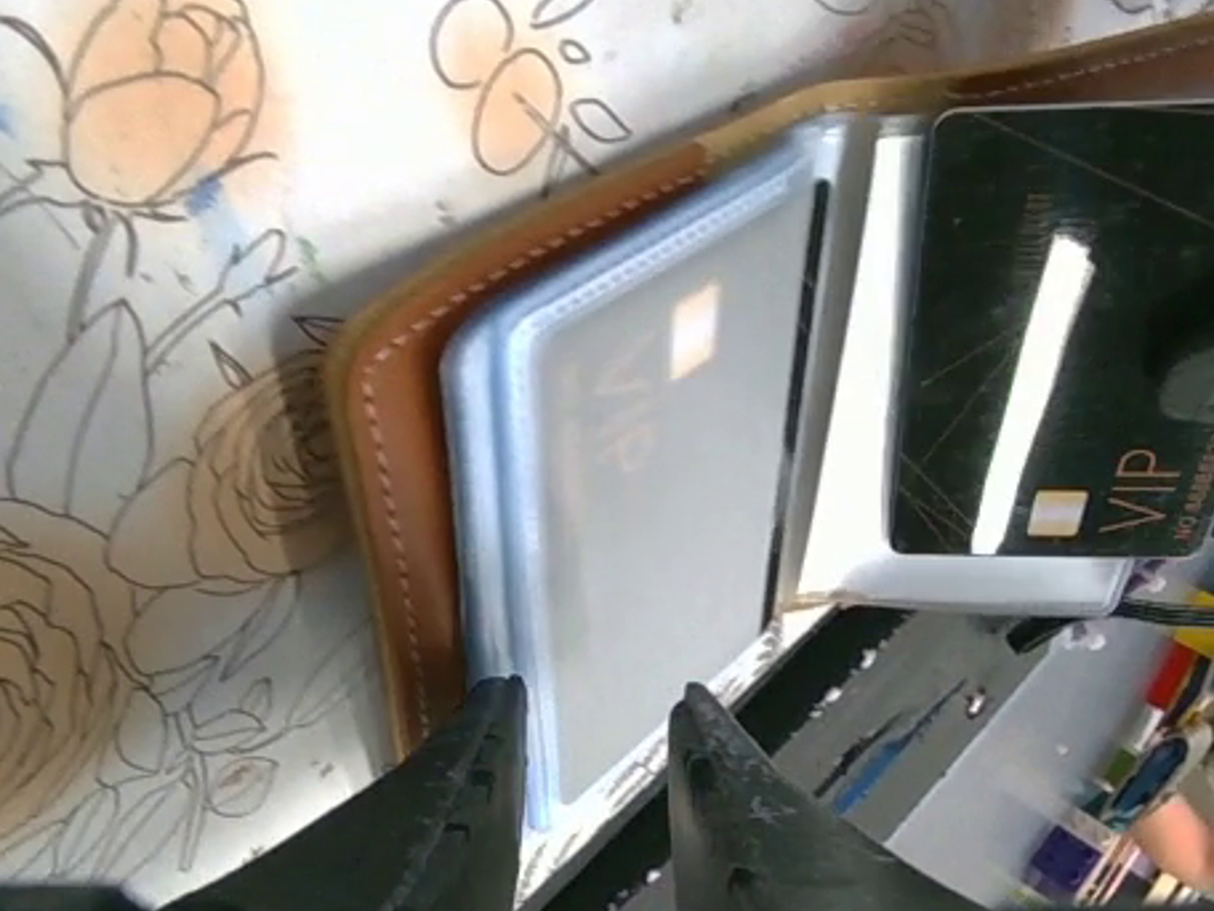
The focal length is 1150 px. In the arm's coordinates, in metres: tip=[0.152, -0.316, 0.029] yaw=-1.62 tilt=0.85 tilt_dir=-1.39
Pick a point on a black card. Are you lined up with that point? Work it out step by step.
Black card: at (1122, 217)
Where the gripper would land, going straight down: (544, 673)
Offset right in the picture: about 0.085 m
Offset up in the picture: about 0.046 m
Picture right, in the arm's axes = (cos(yaw), sin(yaw)) = (cos(-1.62), sin(-1.62)) = (-0.049, -0.999)
Picture up, in the arm's axes = (-sin(yaw), cos(yaw)) = (0.999, -0.049)
Move = offset right * picture right + offset up * picture up = 0.085 * (-0.049, -0.999) + 0.046 * (0.999, -0.049) = (0.042, -0.087) m
Goal = tip + move = (0.152, -0.316) + (0.042, -0.087) = (0.194, -0.403) m
Distance to move = sqrt(0.042^2 + (-0.087)^2) = 0.097 m
Lined up (within 0.02 m)? 0.097 >= 0.02, so no
